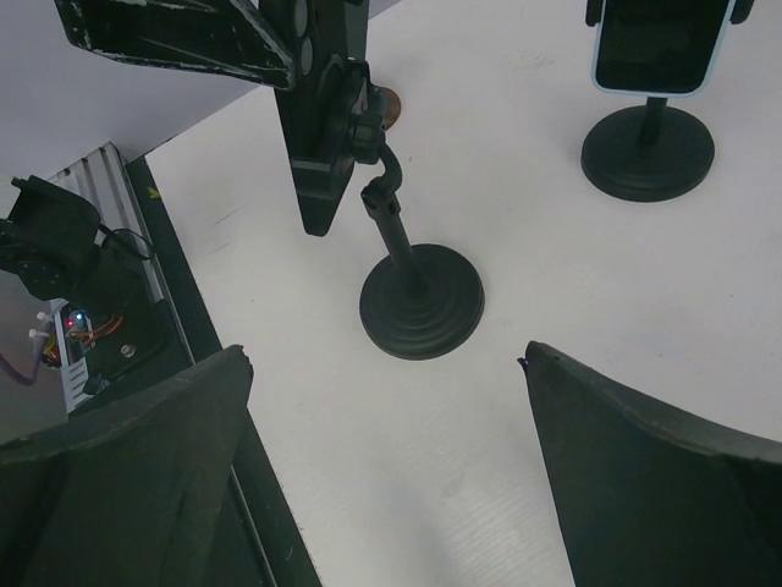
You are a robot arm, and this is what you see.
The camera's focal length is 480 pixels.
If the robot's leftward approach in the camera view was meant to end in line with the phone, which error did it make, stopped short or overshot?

overshot

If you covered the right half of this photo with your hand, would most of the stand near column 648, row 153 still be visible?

no

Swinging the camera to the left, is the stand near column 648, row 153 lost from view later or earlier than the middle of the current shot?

earlier

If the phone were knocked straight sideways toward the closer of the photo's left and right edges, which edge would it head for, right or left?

right

